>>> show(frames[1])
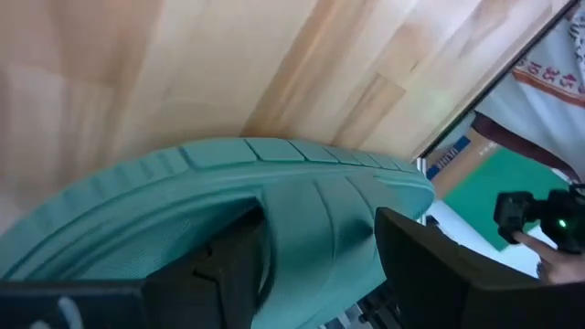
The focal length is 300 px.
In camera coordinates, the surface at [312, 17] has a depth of 4.3 inches.
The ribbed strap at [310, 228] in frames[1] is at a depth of 4.0 inches.
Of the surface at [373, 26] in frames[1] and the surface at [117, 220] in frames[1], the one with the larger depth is the surface at [373, 26] in frames[1].
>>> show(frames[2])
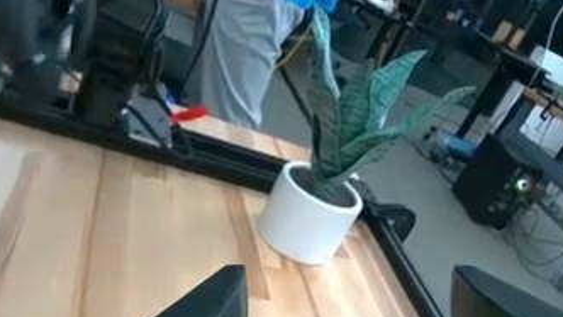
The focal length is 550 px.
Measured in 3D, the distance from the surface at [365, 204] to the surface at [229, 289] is 26.2 inches.
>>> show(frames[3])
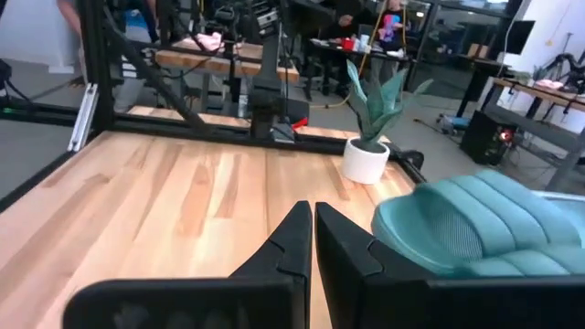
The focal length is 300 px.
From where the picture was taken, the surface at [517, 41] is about 136.3 inches away.
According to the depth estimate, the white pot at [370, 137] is 24.9 inches from the camera.
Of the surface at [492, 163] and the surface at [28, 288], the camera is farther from the surface at [492, 163].
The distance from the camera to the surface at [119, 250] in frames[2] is 19.1 inches.
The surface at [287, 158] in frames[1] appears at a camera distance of 4.6 inches.
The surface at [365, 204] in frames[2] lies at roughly 29.3 inches from the camera.
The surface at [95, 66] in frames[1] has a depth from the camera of 3.1 inches.
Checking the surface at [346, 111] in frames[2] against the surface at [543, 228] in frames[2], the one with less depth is the surface at [346, 111] in frames[2].
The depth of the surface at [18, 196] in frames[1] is 3.7 inches.
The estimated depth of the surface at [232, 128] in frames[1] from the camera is 4.9 inches.
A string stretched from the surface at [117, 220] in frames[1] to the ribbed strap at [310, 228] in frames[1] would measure 2.3 inches.
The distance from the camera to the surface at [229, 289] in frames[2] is 3.6 inches.
